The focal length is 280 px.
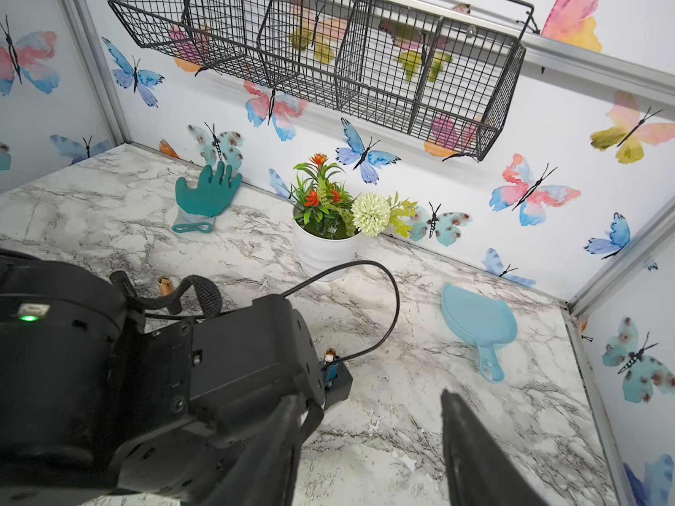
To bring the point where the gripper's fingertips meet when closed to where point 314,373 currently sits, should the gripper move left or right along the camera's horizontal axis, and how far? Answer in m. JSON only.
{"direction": "left", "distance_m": 0.022}

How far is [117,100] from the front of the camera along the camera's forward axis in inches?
29.17

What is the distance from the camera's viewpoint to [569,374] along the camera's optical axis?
467 mm

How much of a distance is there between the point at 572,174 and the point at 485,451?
59.4cm

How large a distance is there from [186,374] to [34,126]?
803mm

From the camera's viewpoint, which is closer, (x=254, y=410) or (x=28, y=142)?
(x=254, y=410)

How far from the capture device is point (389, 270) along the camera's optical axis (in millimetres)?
583

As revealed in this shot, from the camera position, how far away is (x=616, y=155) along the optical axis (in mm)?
435

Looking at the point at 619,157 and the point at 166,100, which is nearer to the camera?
the point at 619,157

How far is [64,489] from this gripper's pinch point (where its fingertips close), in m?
0.100

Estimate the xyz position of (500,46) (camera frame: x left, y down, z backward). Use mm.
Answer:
(-237, -279, -387)

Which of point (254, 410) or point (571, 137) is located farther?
point (571, 137)

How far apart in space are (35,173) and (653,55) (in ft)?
3.732

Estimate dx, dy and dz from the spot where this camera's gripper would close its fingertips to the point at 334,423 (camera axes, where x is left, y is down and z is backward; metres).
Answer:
(0.012, 0.158, -0.280)

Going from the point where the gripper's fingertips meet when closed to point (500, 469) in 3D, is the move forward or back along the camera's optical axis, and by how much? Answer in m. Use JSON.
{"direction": "back", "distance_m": 0.034}

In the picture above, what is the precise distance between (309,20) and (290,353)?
54.5 cm

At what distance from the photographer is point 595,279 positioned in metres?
0.556

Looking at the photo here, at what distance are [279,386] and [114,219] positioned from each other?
59.2cm

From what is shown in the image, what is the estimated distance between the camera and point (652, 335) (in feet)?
1.419

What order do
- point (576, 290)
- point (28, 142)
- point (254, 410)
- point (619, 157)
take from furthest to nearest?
point (28, 142) → point (576, 290) → point (619, 157) → point (254, 410)

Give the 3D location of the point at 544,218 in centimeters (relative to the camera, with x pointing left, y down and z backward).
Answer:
(-42.1, -6.5, -53.5)

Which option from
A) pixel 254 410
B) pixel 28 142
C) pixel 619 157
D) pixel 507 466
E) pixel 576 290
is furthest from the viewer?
pixel 28 142

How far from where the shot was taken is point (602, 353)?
51.2 centimetres

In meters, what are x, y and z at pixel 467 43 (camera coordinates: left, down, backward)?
(-0.196, -0.292, -0.405)

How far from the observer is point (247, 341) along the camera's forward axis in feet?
0.478

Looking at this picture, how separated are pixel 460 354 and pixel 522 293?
0.812 ft

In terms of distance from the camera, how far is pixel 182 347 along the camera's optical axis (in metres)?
0.150
